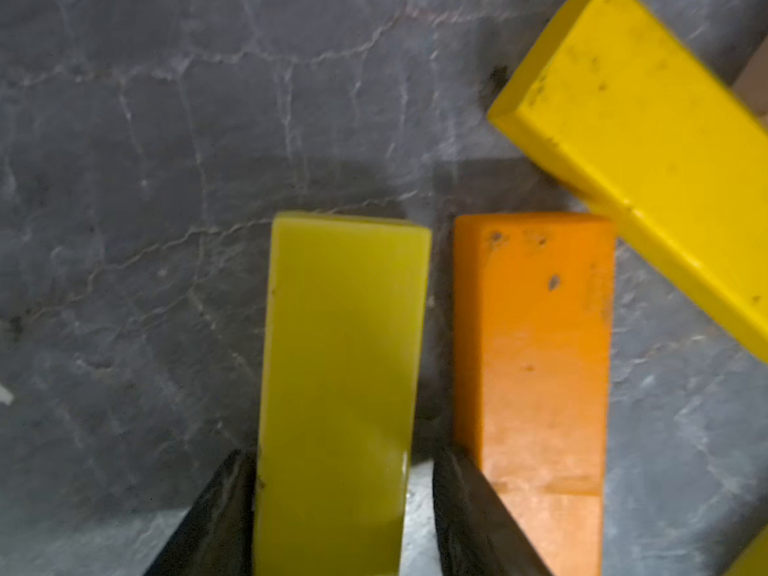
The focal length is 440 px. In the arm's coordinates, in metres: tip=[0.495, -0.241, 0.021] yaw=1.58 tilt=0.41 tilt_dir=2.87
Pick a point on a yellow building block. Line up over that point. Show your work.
Yellow building block: at (353, 533)
Where the gripper would land: (345, 474)
Offset right in the image ~ 0.000 m
Offset up in the image ~ -0.002 m
Image right, in the arm's axes = (cos(yaw), sin(yaw)) = (cos(1.58), sin(1.58)) = (-0.009, 1.000)
Image up, in the arm's axes = (-sin(yaw), cos(yaw)) = (-1.000, -0.009)
Move = offset right * image right + offset up * image up = 0.000 * (-0.009, 1.000) + (-0.002) * (-1.000, -0.009) = (0.002, 0.000) m
Goal = tip + move = (0.495, -0.241) + (0.002, 0.000) = (0.497, -0.241) m
Length of the move = sqrt(0.002**2 + 0.000**2) = 0.002 m
Lined up to begin with (within 0.02 m)? 0.002 < 0.02, so yes
